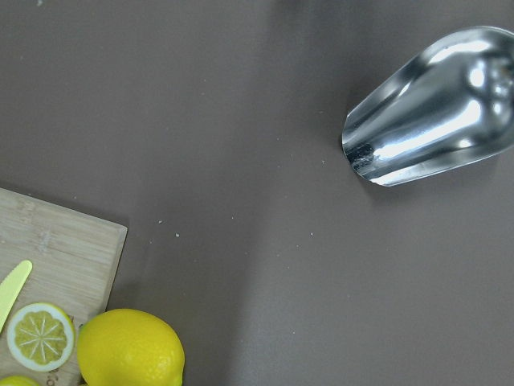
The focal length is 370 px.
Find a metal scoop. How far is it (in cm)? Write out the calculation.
Position in the image: (439, 117)
Edges: (417, 56), (452, 168)
Apparent size = √((452 - 417)² + (168 - 56)²) = 117 px
Physical size ≈ 9.2 cm
Depth = focal length · physical size / apparent size = 370 · 9.2 / 117 = 29.1 cm
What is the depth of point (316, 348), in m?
0.324
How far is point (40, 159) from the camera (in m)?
0.341
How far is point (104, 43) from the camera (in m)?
0.338
